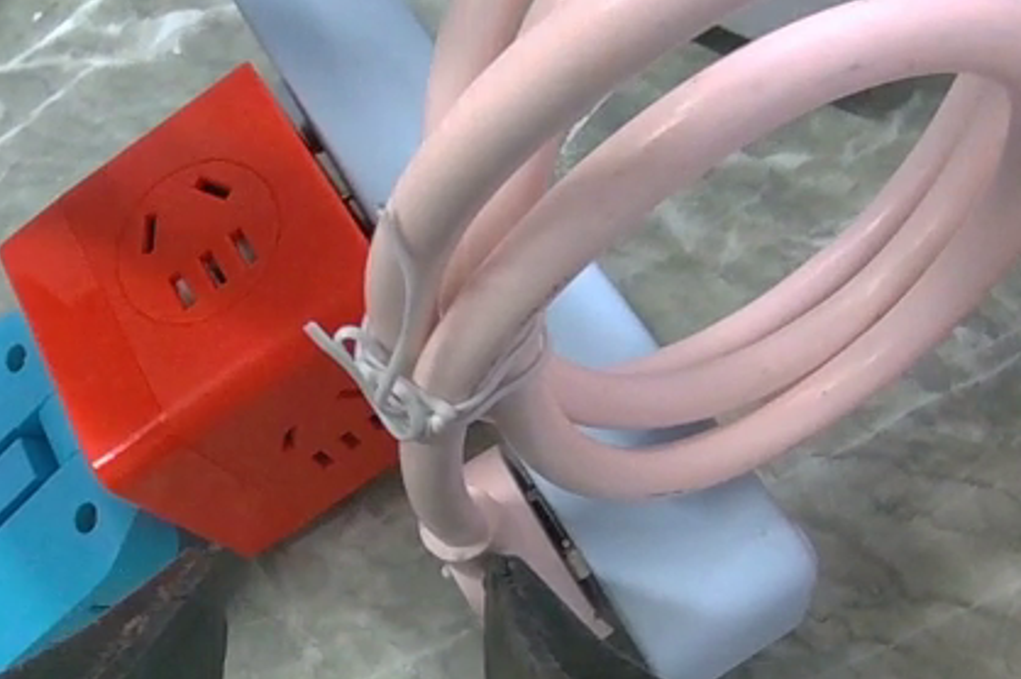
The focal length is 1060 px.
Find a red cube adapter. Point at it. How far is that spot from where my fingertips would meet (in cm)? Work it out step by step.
Where the fingertips would meet: pixel (349, 578), depth ≈ 14.9 cm
Red cube adapter: pixel (179, 267), depth ≈ 17.9 cm
Forward = object depth − fingertip depth = 17.9 − 14.9 = 3.0 cm
Right of the fingertips ≈ -3.0 cm
Down from the fingertips ≈ -4.8 cm
Total distance = √(forward² + right² + down²) = √(3.0² + (-3.0)² + (-4.8)²) = 6.4 cm
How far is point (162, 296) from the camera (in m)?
0.178
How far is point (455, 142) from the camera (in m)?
0.096
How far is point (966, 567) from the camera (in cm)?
18.1
